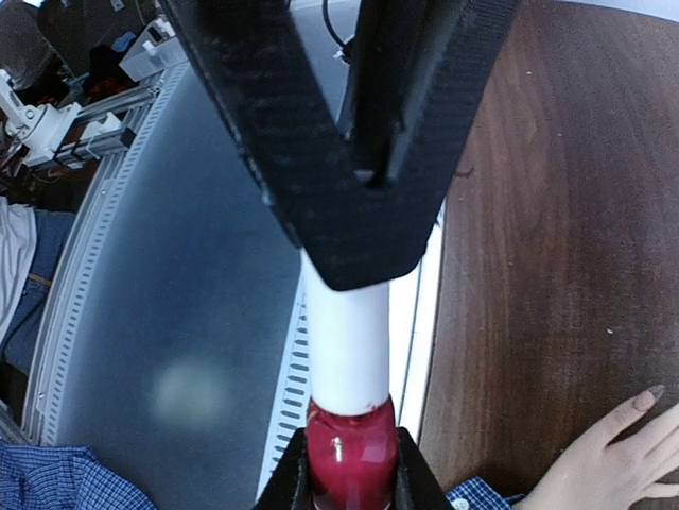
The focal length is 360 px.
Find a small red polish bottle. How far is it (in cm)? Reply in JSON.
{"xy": [352, 458], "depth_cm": 6.3}
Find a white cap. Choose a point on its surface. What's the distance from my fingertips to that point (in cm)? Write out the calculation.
Where the fingertips would meet: pixel (350, 445), depth: about 9.2 cm
White cap: pixel (346, 339), depth: about 6.0 cm
Ahead = object depth - fingertip depth = 6.0 - 9.2 = -3.2 cm
Right of the fingertips: about -0.1 cm
Down from the fingertips: about -4.0 cm
Straight-line distance = sqrt(ahead^2 + right^2 + down^2) = sqrt((-3.2)^2 + (-0.1)^2 + (-4.0)^2) = 5.1 cm
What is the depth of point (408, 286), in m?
0.31
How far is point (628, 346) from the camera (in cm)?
23.2
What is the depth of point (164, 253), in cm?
40.1
